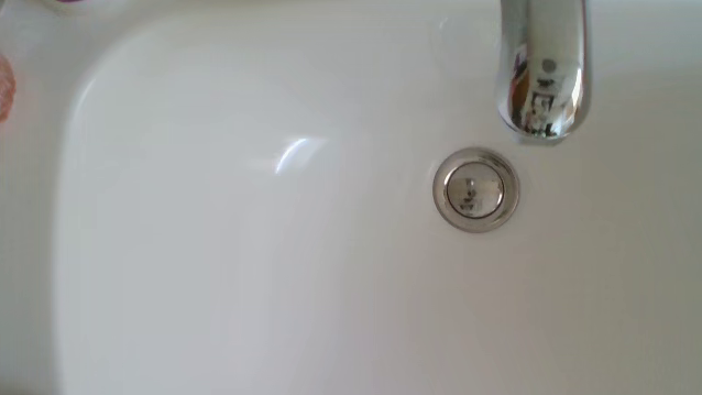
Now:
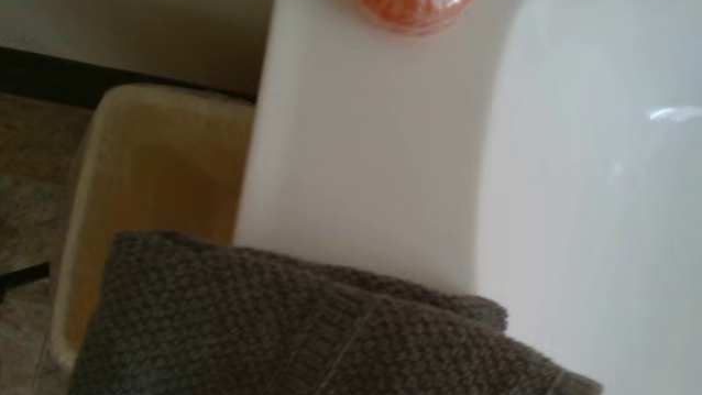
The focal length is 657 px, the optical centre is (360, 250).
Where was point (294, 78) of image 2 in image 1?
out of view
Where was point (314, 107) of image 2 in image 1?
out of view
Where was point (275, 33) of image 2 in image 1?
out of view
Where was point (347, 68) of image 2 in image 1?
out of view
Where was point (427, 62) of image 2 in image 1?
out of view
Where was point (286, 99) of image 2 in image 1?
out of view
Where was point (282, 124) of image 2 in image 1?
out of view
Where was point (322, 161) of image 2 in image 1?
out of view
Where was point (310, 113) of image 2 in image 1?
out of view
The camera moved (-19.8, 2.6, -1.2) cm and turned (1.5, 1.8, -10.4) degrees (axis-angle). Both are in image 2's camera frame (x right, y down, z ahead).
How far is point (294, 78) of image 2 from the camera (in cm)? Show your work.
Same point in image 1: out of view, so can't triangulate
Depth by eye ≈ 29.2 cm
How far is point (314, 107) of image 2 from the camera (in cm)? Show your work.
Same point in image 1: out of view, so can't triangulate
Depth by eye ≈ 29.2 cm
